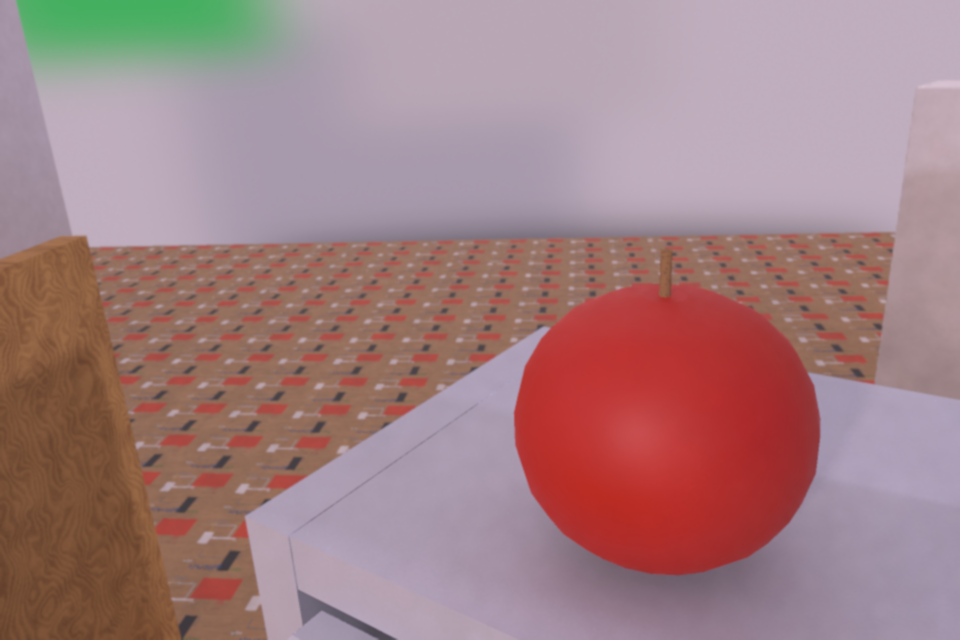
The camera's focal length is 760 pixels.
Question: Which is further off, point (906, 256) or point (653, 340)?
Answer: point (906, 256)

Question: Along the viewing direction, how far away is point (642, 279) in mm? Digits only.
Answer: 3830

Question: Tell me if point (614, 547) is nearer to the camera than 90 millimetres.
Answer: No

